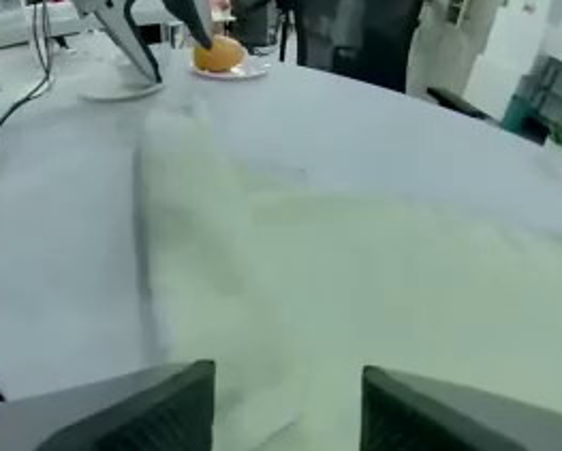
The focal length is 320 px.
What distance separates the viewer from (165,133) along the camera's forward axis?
37.7 centimetres

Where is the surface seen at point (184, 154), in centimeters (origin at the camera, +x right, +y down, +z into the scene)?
(-10.8, -7.9, 34.9)

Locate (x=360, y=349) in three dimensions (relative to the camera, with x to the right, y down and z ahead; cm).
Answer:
(5.3, 8.4, 20.7)

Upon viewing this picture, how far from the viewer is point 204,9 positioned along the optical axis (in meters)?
0.295

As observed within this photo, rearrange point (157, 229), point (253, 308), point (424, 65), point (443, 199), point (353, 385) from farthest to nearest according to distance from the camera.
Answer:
point (424, 65), point (443, 199), point (157, 229), point (253, 308), point (353, 385)

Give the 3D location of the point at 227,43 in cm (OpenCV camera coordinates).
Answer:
(-9.6, -32.2, 52.2)

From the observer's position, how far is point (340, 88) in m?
0.551

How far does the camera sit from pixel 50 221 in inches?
10.33

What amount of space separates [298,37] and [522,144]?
0.873 m

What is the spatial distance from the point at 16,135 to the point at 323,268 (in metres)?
0.438

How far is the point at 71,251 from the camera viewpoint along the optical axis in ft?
0.793

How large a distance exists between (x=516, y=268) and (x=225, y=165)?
315 mm

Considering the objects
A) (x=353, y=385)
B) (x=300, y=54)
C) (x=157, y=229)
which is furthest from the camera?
(x=300, y=54)

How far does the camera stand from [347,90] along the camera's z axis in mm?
550

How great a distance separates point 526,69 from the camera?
86.69 inches

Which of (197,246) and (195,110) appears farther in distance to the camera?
(195,110)

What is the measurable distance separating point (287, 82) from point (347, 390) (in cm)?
51.2

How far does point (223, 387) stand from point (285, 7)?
1896 millimetres

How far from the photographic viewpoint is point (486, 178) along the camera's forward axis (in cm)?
38.3

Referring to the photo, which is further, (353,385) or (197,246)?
(197,246)

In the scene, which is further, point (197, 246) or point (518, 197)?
point (518, 197)

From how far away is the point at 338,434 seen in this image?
6.56 inches

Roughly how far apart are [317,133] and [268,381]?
12.63 inches
